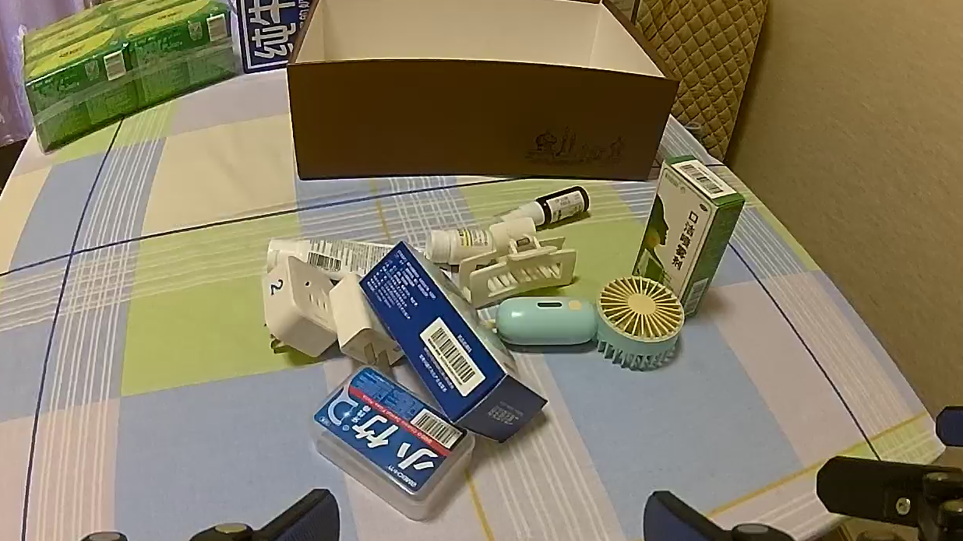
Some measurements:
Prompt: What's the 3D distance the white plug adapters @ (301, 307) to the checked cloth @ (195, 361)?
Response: Somewhere around 0.098 meters.

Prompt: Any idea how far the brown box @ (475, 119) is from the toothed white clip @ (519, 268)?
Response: Somewhere around 0.160 meters.

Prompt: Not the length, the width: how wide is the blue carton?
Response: Somewhere near 0.044 meters.

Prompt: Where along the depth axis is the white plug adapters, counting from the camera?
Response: Looks like 0.347 meters.

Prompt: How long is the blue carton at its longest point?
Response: I'd put the blue carton at 0.134 meters.

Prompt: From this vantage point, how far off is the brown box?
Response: Roughly 0.479 meters.

